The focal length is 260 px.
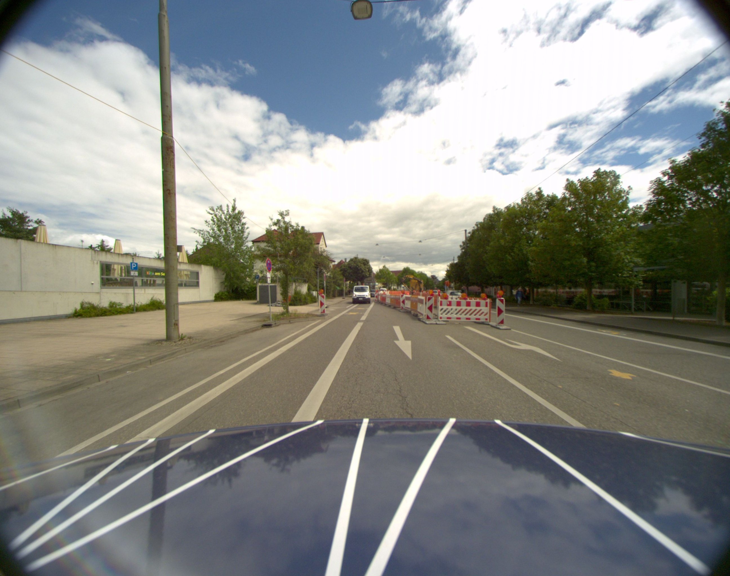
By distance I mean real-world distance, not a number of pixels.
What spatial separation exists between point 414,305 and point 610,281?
11.0 m

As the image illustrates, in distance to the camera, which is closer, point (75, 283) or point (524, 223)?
point (75, 283)

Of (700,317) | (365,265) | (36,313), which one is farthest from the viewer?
(365,265)

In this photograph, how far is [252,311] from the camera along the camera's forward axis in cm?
1698

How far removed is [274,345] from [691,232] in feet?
52.0

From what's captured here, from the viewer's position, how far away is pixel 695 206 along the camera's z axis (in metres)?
9.85

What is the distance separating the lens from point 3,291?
10.3m

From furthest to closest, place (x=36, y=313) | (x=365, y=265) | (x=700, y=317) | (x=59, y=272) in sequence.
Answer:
(x=365, y=265), (x=700, y=317), (x=59, y=272), (x=36, y=313)

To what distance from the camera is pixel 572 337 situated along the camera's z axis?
9.45 m

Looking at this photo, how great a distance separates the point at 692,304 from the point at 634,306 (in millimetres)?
3418

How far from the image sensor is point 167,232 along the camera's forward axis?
23.0 ft

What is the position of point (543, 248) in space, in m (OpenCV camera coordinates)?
(13.15, -3.12, 18.99)

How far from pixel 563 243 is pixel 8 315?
2620cm

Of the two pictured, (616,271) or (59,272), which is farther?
(616,271)

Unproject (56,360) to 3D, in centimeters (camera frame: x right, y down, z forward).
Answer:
(-672, 152, 557)

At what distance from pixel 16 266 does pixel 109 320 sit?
388 cm

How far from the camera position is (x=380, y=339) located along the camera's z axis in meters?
8.50

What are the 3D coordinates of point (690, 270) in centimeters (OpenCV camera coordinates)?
(1270, -78, 1003)

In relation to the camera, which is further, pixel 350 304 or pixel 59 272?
pixel 350 304

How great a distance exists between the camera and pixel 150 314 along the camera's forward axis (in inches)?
555

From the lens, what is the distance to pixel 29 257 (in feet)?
36.5

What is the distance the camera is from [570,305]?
2304cm

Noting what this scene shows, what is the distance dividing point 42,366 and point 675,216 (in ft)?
66.5
